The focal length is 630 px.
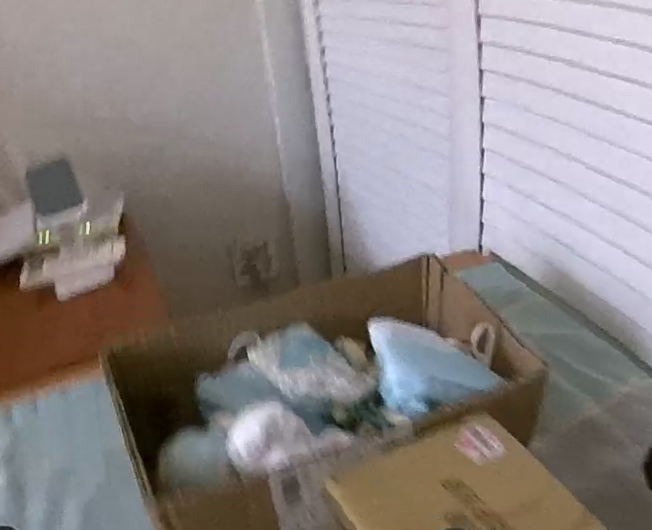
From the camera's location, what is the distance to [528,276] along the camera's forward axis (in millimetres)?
556

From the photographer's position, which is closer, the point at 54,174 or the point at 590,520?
the point at 590,520

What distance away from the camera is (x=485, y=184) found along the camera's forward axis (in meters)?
0.583

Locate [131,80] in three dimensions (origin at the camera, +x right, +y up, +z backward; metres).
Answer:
(-0.283, 0.289, -0.892)

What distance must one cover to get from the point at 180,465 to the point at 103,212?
0.614 metres

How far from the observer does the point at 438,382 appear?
31.2 centimetres

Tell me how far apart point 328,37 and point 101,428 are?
0.681 metres

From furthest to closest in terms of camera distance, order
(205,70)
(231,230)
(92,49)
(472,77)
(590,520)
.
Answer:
1. (231,230)
2. (205,70)
3. (92,49)
4. (472,77)
5. (590,520)

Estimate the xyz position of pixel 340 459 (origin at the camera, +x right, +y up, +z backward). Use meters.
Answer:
(0.008, -0.090, -0.282)

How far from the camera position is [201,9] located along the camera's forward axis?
0.895 m

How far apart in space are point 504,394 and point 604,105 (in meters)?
0.240

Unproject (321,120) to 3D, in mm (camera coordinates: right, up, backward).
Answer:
(-3, 232, -984)

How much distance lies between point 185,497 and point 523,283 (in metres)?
0.372

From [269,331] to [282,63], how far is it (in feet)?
2.217

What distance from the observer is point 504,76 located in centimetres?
51.2

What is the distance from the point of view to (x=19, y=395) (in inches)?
21.01

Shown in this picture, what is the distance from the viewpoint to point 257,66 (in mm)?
967

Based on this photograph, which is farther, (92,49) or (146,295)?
(92,49)

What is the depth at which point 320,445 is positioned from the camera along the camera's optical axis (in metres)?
0.308

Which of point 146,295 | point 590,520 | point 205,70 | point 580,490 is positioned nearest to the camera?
point 590,520

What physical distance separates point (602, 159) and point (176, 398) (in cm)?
35.2

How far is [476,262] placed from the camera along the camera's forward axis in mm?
559
